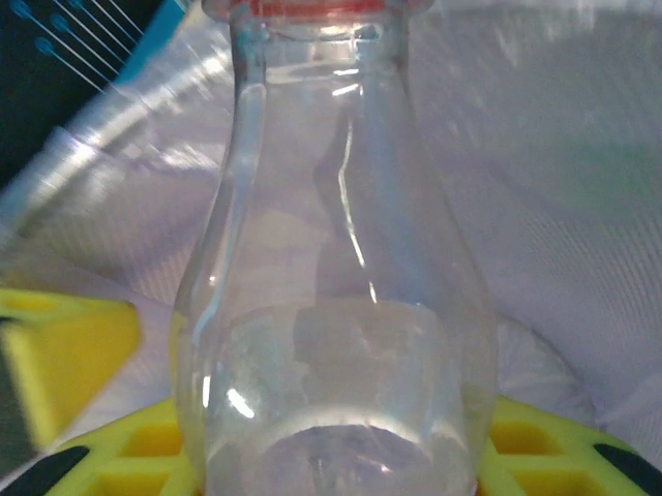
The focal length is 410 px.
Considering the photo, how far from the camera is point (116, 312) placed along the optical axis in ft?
0.38

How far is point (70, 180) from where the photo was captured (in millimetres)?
123

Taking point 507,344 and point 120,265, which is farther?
point 507,344

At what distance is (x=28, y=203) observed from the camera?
0.402ft

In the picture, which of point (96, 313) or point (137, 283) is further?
point (137, 283)

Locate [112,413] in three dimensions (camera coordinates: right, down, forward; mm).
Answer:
(-85, 62, 155)

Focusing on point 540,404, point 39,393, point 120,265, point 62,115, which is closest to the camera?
point 39,393

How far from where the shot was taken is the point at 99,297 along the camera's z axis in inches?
6.05

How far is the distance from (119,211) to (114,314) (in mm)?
40

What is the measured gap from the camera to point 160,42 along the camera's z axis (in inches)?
24.75

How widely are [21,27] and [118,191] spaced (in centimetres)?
53.5

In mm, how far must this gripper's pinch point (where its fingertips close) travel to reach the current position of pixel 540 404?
265

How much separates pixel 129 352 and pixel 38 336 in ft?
0.10

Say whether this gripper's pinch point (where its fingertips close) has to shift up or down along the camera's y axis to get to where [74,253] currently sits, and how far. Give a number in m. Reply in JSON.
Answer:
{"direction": "up", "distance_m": 0.034}

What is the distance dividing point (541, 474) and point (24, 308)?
0.12 meters

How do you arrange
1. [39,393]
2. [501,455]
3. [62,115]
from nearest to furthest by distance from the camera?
[501,455] < [39,393] < [62,115]

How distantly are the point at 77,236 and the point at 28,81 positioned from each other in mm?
530

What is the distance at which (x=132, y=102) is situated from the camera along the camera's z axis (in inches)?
4.61

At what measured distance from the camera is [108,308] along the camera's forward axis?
4.50 inches

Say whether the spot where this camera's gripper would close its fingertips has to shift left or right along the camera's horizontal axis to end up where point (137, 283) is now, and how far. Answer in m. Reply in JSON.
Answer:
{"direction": "left", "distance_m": 0.081}

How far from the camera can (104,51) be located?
1.892ft

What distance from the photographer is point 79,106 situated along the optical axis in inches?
22.55

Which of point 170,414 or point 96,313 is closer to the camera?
point 170,414

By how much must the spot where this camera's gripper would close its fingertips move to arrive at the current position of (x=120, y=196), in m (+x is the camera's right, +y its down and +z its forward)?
(-0.072, -0.053, 0.042)

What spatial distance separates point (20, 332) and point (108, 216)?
0.182 feet

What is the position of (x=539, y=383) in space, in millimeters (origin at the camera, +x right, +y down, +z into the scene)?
(155, 99, 301)

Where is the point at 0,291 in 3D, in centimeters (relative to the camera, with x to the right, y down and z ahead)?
(-8.7, 1.0, 10.5)
